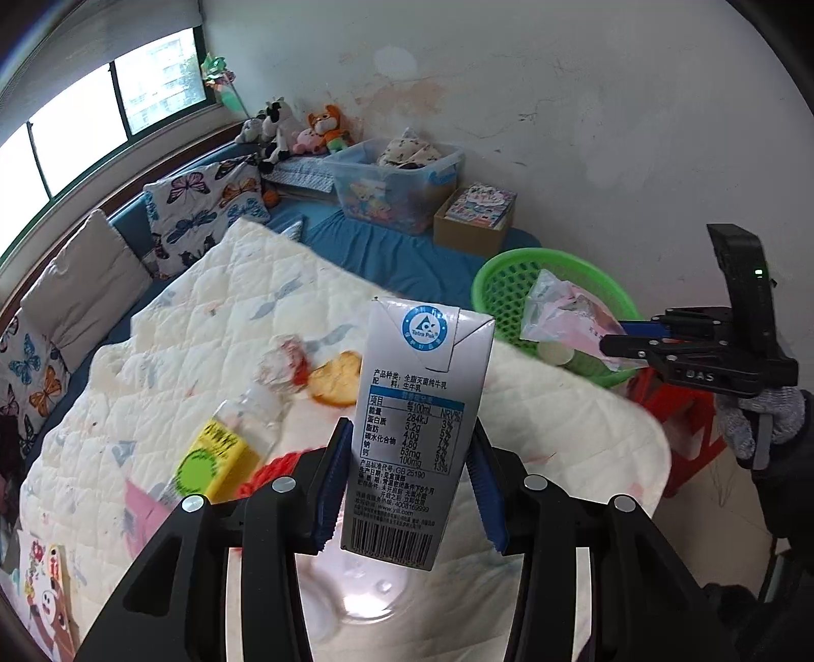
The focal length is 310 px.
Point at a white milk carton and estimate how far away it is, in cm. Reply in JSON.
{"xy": [416, 408], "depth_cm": 10.1}
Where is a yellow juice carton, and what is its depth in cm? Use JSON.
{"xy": [212, 458], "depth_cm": 20.8}
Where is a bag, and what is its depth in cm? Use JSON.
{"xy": [564, 316], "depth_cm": 22.7}
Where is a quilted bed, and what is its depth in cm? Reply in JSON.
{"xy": [212, 316], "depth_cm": 37.7}
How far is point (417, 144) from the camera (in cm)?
88.2
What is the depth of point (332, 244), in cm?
100.7
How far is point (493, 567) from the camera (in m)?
0.187
